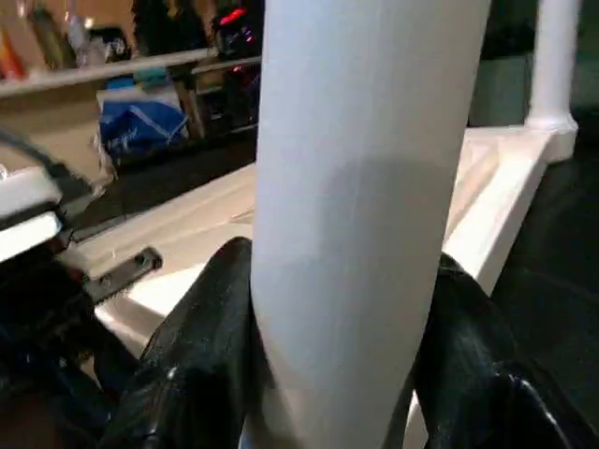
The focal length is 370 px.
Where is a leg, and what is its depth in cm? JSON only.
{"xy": [364, 205], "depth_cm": 6.1}
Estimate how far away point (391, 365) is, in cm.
7.4
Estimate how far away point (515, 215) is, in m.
0.281
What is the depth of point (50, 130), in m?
1.241
